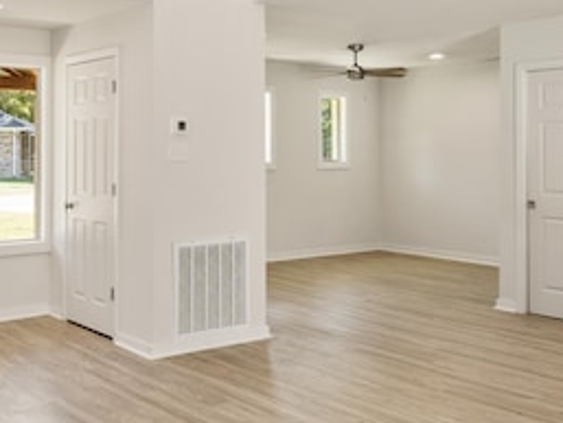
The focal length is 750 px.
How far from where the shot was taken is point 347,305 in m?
7.10

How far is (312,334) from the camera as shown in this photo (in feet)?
19.6

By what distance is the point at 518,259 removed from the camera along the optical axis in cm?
704

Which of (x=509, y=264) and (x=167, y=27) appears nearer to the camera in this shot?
(x=167, y=27)

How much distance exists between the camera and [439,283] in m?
8.38

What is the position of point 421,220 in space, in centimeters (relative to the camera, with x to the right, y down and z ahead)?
(177, 9, 1044)

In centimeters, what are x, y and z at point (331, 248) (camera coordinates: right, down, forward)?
(61, 48, 1030)

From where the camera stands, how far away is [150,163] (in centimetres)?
502

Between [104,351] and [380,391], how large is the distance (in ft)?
6.07

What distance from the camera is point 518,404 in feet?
14.9

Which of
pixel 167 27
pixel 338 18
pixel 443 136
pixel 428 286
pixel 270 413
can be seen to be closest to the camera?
pixel 270 413

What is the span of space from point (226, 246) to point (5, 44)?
2442 mm

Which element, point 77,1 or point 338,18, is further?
point 338,18

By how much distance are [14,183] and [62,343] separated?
147 centimetres

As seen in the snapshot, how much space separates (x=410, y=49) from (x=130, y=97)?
4140 mm

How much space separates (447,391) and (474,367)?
0.62 metres

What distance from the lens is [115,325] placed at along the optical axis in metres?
5.40

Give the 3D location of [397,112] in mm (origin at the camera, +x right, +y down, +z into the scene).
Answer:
(1514, -1360, 10638)

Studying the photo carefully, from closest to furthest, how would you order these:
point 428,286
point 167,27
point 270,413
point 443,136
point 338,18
point 270,413 < point 167,27 < point 338,18 < point 428,286 < point 443,136

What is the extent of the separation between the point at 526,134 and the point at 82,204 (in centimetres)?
387

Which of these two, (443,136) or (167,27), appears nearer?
(167,27)

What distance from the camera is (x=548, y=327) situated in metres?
6.54

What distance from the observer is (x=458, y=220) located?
10005 millimetres
